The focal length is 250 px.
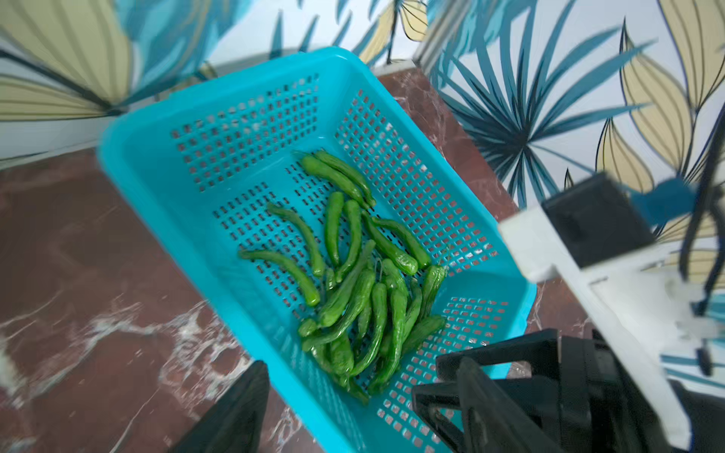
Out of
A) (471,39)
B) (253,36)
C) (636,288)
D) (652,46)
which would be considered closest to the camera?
(636,288)

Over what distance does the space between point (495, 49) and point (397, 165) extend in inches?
13.35

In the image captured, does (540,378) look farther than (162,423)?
No

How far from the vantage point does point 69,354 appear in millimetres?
210

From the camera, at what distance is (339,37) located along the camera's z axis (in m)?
0.39

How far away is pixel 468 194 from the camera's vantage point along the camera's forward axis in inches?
11.61

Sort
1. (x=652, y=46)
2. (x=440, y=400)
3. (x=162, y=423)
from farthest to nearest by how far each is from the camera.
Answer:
1. (x=652, y=46)
2. (x=162, y=423)
3. (x=440, y=400)

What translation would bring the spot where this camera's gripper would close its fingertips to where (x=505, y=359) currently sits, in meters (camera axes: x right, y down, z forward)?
(0.087, 0.025, 0.058)

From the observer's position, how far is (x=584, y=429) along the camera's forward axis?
9.4 centimetres

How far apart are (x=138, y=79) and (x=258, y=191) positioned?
0.16 metres

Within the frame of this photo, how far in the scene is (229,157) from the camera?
0.28m

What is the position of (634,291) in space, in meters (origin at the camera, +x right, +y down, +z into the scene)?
(0.117, 0.026, 0.108)

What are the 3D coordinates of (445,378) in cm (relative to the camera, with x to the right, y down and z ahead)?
(5.5, 9.3, 16.5)

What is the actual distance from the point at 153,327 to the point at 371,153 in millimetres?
296

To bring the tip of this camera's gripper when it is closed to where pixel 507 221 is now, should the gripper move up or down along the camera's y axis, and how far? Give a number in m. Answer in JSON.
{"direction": "up", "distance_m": 0.053}

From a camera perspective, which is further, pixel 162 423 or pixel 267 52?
pixel 267 52

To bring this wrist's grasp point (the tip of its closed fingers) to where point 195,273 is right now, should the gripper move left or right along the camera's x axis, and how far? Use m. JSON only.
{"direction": "left", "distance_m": 0.113}

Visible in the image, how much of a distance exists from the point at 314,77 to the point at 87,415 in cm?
35.6

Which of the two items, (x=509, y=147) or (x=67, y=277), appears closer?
(x=67, y=277)

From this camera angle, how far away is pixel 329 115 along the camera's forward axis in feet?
1.16

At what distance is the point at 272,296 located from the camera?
27.8 cm

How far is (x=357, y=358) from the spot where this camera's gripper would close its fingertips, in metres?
0.21

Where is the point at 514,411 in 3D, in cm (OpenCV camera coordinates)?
(4.1, 4.7, 6.8)

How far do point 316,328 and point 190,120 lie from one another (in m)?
0.22

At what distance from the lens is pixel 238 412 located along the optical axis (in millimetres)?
73

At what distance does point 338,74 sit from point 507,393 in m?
0.33

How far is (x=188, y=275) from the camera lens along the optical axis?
17.1 centimetres
